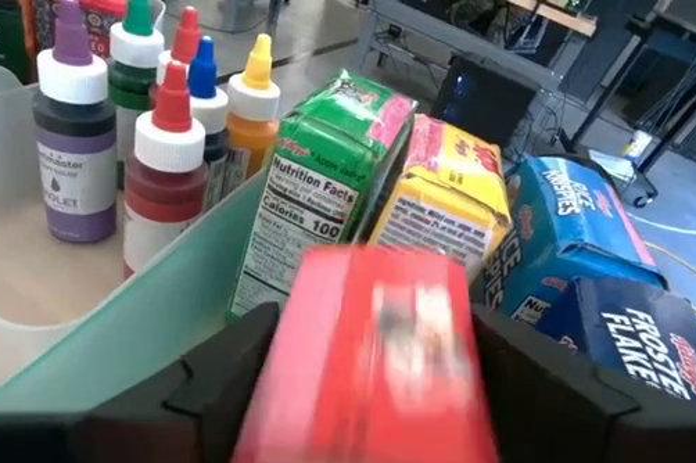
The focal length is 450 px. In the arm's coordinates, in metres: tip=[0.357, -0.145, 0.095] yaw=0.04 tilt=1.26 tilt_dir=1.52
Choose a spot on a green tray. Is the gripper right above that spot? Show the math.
Green tray: pixel (164, 313)
Spot straight below the gripper: (376, 322)
Gap right in the picture ≈ -0.063 m
Gap up in the picture ≈ 0.052 m
Picture right, in the arm's axes = (cos(yaw), sin(yaw)) = (cos(0.04), sin(0.04)) = (0.999, 0.040)
Picture up, in the arm's axes = (-sin(yaw), cos(yaw)) = (-0.040, 0.999)
Move = gap right · picture right + gap up · picture up = -0.063 · (0.999, 0.040) + 0.052 · (-0.040, 0.999) = (-0.065, 0.049) m
New position = tip + move = (0.357, -0.145) + (-0.065, 0.049) = (0.292, -0.096) m
Length of the move = √((-0.065)² + 0.049²) = 0.081 m
Lined up (within 0.02 m)? 0.081 ≥ 0.02, so no
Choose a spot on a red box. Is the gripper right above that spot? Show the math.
Red box: pixel (368, 427)
Spot straight below the gripper: (376, 322)
Gap right in the picture ≈ -0.010 m
Gap up in the picture ≈ -0.038 m
Picture right, in the arm's axes = (cos(yaw), sin(yaw)) = (cos(0.04), sin(0.04)) = (0.999, 0.040)
Picture up, in the arm's axes = (-sin(yaw), cos(yaw)) = (-0.040, 0.999)
Move = gap right · picture right + gap up · picture up = -0.010 · (0.999, 0.040) + (-0.038) · (-0.040, 0.999) = (-0.008, -0.038) m
New position = tip + move = (0.357, -0.145) + (-0.008, -0.038) = (0.349, -0.183) m
Length of the move = √((-0.008)² + (-0.038)²) = 0.039 m
Lined up (within 0.02 m)? 0.039 ≥ 0.02, so no
